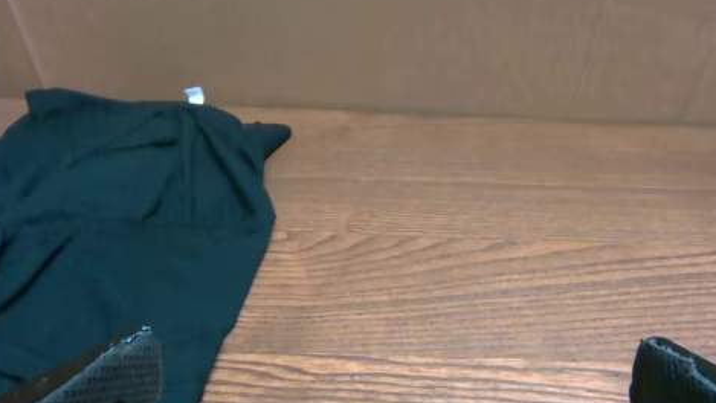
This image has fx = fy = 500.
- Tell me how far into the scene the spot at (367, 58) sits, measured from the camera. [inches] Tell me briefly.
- 22.6 inches from the camera.
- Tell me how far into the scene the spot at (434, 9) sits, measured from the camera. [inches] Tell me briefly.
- 20.9 inches from the camera.
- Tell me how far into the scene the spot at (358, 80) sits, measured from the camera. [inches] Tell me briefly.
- 23.3 inches from the camera.
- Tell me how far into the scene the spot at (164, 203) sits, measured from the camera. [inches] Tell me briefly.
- 16.2 inches from the camera.
